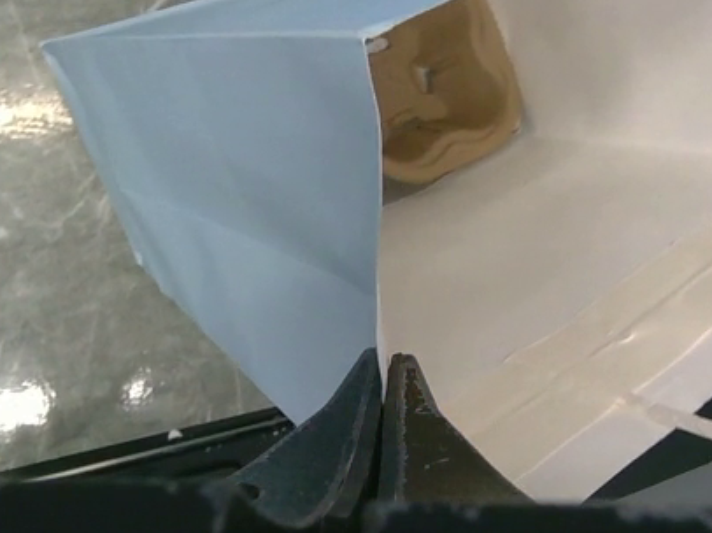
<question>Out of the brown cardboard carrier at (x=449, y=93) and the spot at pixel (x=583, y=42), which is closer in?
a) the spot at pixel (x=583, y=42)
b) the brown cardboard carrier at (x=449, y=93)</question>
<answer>a</answer>
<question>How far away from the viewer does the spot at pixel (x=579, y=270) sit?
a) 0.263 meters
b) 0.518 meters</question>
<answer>a</answer>
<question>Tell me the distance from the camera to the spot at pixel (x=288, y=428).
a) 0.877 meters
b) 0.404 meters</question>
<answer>b</answer>
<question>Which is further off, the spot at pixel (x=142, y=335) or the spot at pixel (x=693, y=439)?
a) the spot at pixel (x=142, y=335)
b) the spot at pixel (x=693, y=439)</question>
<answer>b</answer>
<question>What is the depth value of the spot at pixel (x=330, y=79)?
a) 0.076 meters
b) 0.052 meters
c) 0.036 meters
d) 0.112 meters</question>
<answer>d</answer>
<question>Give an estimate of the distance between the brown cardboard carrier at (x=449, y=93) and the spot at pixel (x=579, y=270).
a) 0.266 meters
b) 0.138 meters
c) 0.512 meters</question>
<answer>b</answer>
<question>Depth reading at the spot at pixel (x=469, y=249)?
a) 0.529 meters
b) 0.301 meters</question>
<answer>b</answer>
